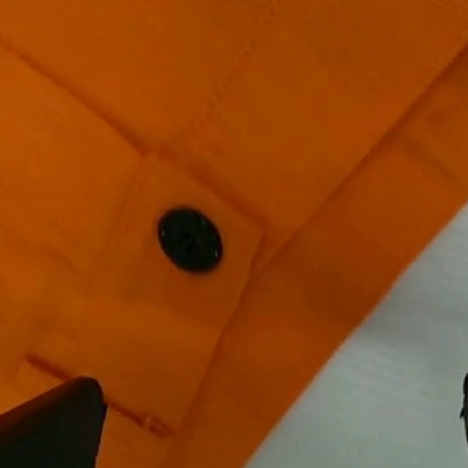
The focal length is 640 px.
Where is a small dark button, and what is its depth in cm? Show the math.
Position in the image: (190, 238)
Edge pixels: (164, 214), (216, 265)
Size in pixels = √((216 - 164)² + (265 - 214)²) = 73 px
Real size ≈ 2.1 cm
Distance = focal length · real size / size in pixels = 640 · 2.1 / 73 = 18.4 cm
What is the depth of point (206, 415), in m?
0.207
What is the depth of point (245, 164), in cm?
17.4
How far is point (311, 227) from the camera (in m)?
0.178
